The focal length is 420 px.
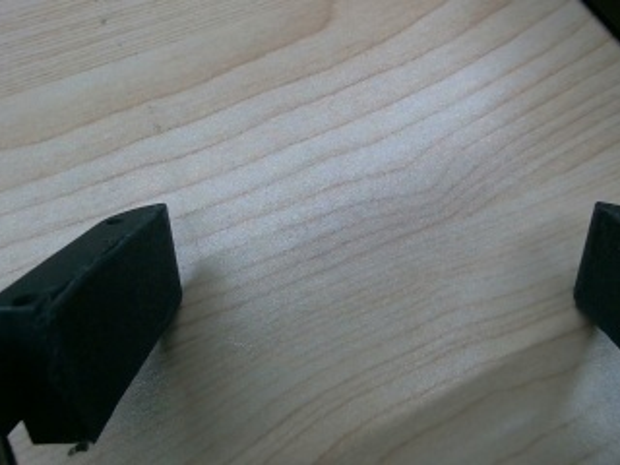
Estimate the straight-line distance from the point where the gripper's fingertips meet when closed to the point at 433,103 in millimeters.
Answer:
41

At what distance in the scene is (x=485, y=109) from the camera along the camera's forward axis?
11.3 centimetres

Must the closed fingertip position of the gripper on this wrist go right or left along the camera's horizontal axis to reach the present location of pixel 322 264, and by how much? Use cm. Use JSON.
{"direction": "left", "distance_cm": 1.7}

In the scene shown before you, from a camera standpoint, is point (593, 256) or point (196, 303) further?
point (196, 303)

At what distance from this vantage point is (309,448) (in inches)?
3.33

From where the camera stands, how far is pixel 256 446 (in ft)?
0.28

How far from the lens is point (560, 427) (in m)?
0.08

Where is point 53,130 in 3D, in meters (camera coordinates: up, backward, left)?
(0.027, -0.119, 0.068)

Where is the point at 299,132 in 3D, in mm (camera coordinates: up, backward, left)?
(27, -114, 3)

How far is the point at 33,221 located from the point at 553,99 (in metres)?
0.14

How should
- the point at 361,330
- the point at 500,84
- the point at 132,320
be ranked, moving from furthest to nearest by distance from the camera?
the point at 500,84, the point at 361,330, the point at 132,320

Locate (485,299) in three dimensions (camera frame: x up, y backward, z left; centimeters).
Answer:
(-1.5, -9.3, -4.0)

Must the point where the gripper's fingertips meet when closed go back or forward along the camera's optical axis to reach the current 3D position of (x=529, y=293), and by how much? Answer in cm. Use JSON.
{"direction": "back", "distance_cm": 1.8}

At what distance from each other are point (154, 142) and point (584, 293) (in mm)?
110

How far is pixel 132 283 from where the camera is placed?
7.3 cm

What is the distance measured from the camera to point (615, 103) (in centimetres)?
11.1

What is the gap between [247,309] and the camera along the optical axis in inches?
3.80

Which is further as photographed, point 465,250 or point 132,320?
point 465,250

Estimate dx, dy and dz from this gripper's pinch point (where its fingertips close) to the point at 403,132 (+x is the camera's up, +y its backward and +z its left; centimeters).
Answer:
(2.9, -0.1, -0.5)

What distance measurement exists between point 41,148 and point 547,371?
0.445 ft

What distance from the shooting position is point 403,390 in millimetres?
87

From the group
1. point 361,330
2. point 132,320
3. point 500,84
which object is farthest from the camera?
point 500,84

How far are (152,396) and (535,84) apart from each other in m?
0.13

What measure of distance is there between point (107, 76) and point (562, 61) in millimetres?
133

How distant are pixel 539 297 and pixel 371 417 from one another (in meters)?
0.05

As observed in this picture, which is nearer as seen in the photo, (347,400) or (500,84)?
(347,400)

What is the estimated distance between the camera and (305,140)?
11.3 cm
